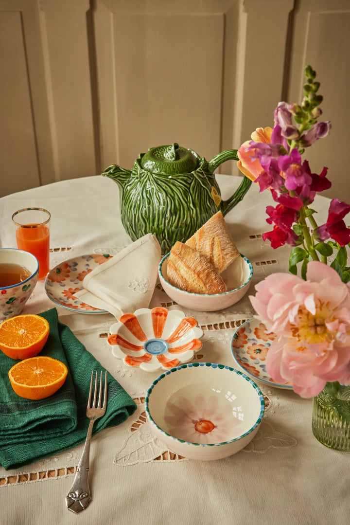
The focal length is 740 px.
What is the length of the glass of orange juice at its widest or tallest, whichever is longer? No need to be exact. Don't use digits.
twelve centimetres
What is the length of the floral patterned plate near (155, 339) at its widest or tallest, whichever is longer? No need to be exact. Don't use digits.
fourteen centimetres
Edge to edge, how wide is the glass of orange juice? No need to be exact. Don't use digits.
six centimetres
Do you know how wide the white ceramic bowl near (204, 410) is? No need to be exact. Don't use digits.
fifteen centimetres
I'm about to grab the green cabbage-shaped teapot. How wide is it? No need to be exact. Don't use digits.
twenty-two centimetres
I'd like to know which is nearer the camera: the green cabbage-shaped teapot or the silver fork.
the silver fork
